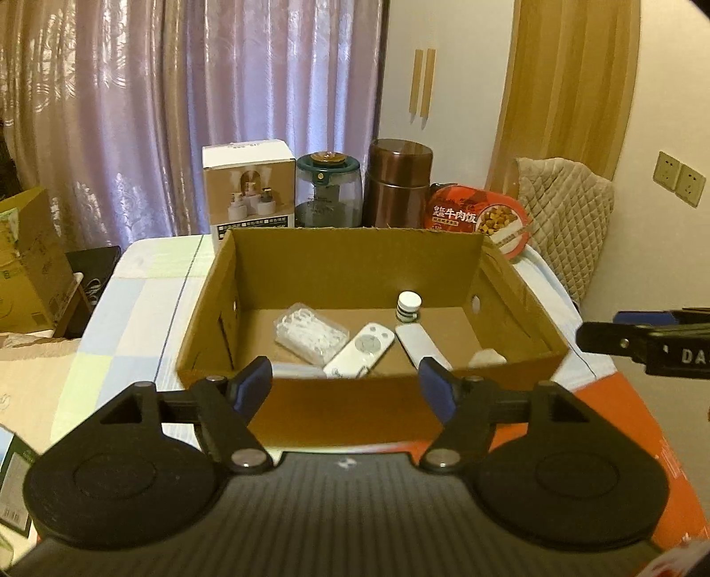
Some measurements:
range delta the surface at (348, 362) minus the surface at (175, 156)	-30.1 inches.
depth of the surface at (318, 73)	43.4 inches.
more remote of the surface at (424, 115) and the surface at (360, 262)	The surface at (424, 115).
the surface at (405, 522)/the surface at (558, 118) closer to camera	The surface at (405, 522).
